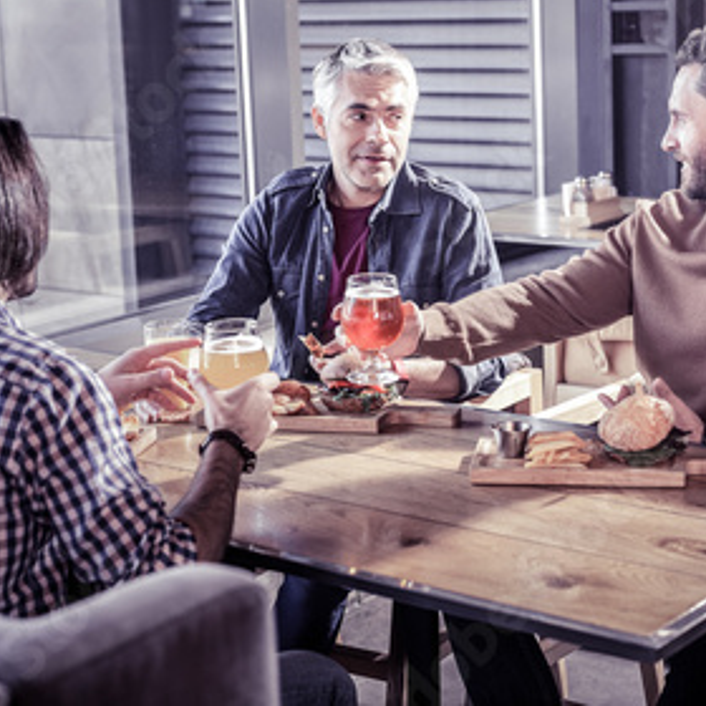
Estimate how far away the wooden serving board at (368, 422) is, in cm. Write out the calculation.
Opposite edges: (276, 428), (459, 412)
Real size ~ 29.7 cm
Apparent size = sqrt((459 - 276)**2 + (428 - 412)**2) = 184 px
Focal length ~ 1460 px
Depth = focal length * real size / apparent size = 1460 * 29.7 / 184 = 235.7 cm
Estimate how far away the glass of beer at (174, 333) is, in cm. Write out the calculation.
Opposite edges: (143, 323), (201, 357)
Real size ~ 11.2 cm
Apparent size = sqrt((201 - 143)**2 + (357 - 323)**2) = 67 px
Depth = focal length * real size / apparent size = 1460 * 11.2 / 67 = 244.1 cm
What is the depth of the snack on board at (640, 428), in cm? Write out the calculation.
Opposite edges: (597, 435), (683, 436)
Real size ~ 12.0 cm
Apparent size = sqrt((683 - 597)**2 + (436 - 435)**2) = 86 px
Depth = focal length * real size / apparent size = 1460 * 12.0 / 86 = 203.7 cm
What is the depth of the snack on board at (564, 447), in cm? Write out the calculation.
Opposite edges: (526, 450), (595, 448)
Real size ~ 9.8 cm
Apparent size = sqrt((595 - 526)**2 + (450 - 448)**2) = 69 px
Depth = focal length * real size / apparent size = 1460 * 9.8 / 69 = 207.4 cm
